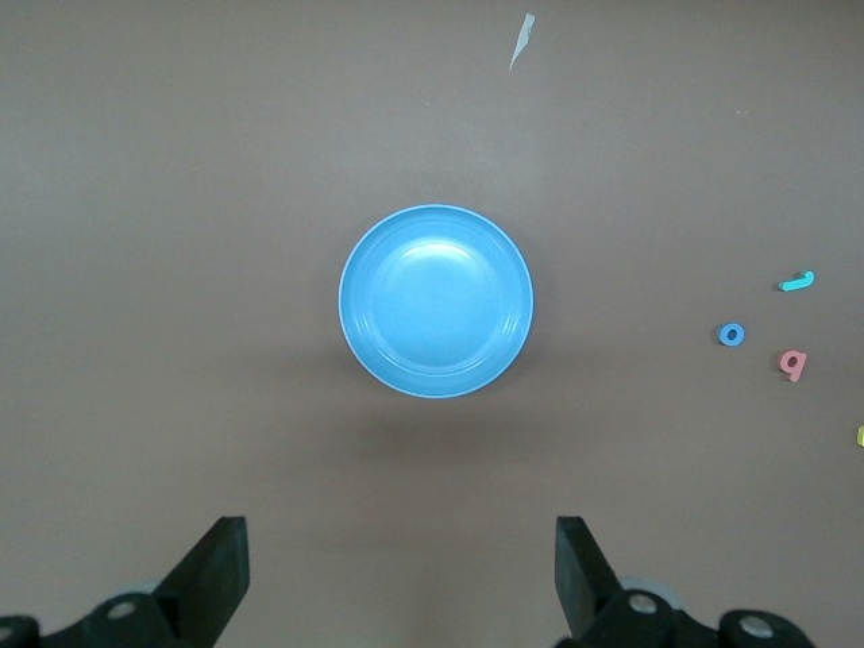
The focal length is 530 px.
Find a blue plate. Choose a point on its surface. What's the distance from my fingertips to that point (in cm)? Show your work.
Where the fingertips would meet: pixel (403, 527), depth ≈ 16.4 cm
Blue plate: pixel (436, 297), depth ≈ 54.8 cm
Forward = object depth − fingertip depth = 54.8 − 16.4 = 38.4 cm
Right of the fingertips ≈ 1.1 cm
Down from the fingertips ≈ -9.6 cm
Straight-line distance = √(forward² + right² + down²) = √(38.4² + 1.1² + (-9.6)²) = 39.6 cm
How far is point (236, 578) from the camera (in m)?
0.143
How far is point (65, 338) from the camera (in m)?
0.571
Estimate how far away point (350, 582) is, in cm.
61.1
